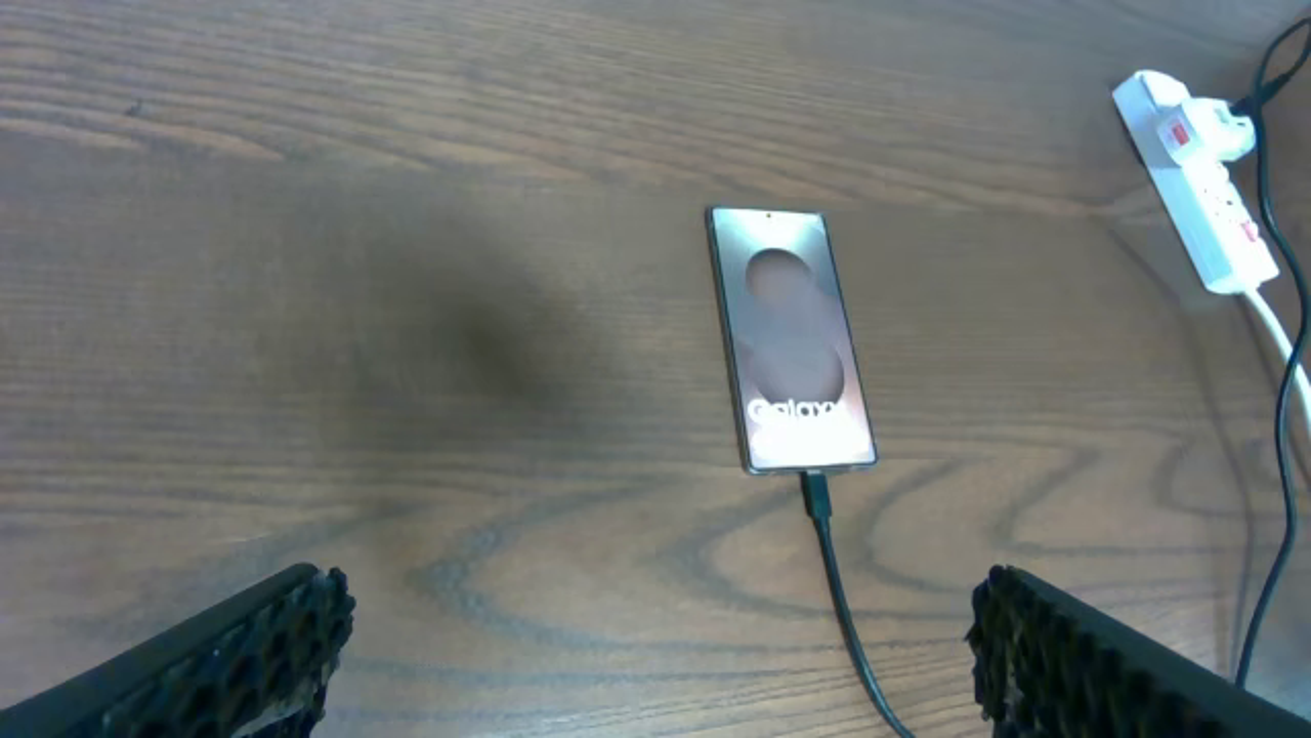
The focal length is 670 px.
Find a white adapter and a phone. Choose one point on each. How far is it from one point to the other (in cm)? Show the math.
White adapter: pixel (1191, 136), depth ≈ 51.5 cm
Phone: pixel (793, 376), depth ≈ 37.0 cm
Gap across the image ≈ 38.9 cm
Depth gap = 51.5 - 37.0 = 14.5 cm
Total distance = √(gap across the image² + depth gap²) = √(38.9² + 14.5²) = 41.5 cm
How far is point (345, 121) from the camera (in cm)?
35.4
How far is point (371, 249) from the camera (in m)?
0.331
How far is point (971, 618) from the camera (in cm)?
35.3
